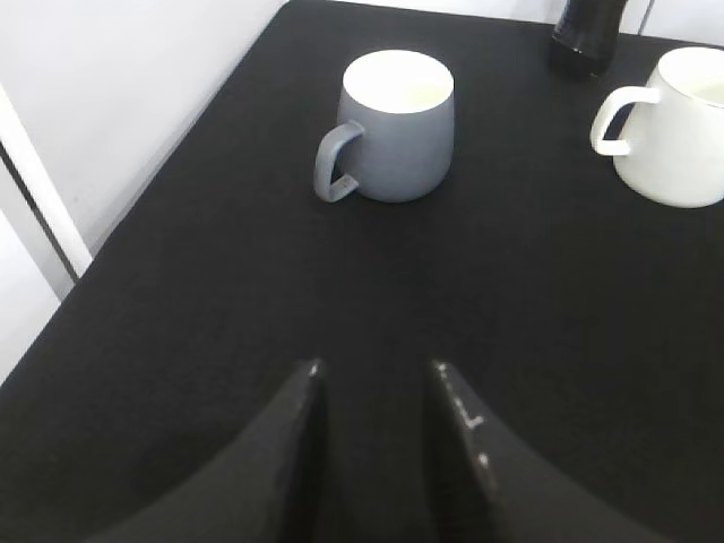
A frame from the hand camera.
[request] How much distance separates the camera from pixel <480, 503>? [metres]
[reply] Looks like 0.07 metres.
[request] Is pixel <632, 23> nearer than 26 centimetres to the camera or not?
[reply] no
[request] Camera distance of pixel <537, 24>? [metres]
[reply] Roughly 0.59 metres from the viewpoint.
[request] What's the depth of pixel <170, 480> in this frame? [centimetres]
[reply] Estimated at 27 centimetres.
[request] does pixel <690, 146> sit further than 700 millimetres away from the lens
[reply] no
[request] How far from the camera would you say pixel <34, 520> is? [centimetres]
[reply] Estimated at 25 centimetres.
